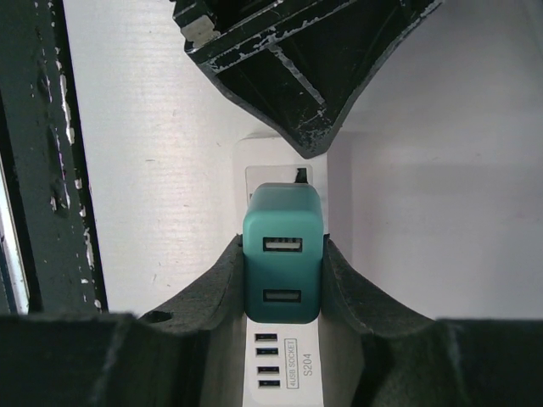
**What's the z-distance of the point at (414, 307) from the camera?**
~22.5 cm

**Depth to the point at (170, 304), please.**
~8.5 cm

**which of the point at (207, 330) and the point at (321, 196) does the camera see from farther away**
the point at (321, 196)

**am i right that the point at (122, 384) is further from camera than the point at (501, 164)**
no

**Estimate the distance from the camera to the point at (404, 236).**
~21.5 cm

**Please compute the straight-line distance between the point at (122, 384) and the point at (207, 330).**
~2.7 cm

